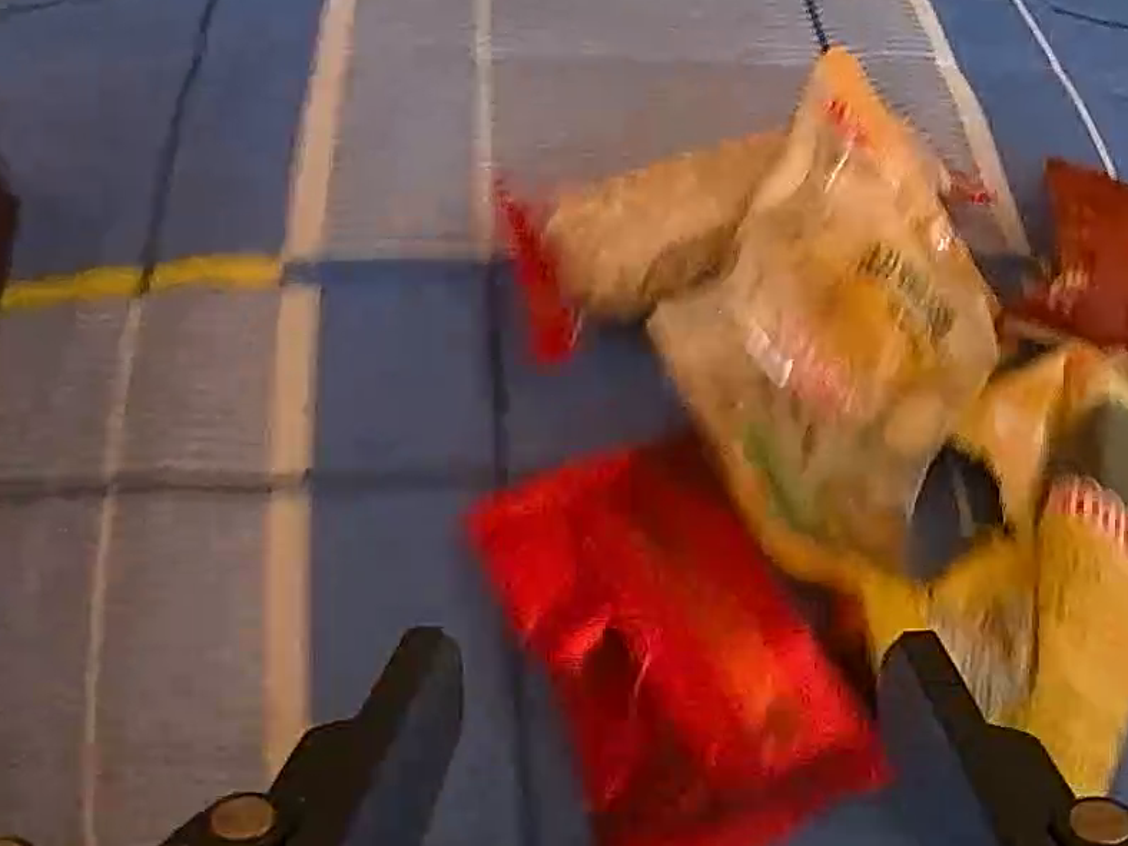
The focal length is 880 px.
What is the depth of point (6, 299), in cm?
16.1
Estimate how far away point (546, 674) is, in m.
0.149
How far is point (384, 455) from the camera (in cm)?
16.1
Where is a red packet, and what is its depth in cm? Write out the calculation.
Pixel: (710, 716)
Endpoints: (561, 703), (794, 610)
Size in the image = sqrt((794 - 561)**2 + (703 - 610)**2) = 251 px
True size ~ 4.1 cm
Depth = focal length * true size / size in the image = 880 * 4.1 / 251 = 14.4 cm
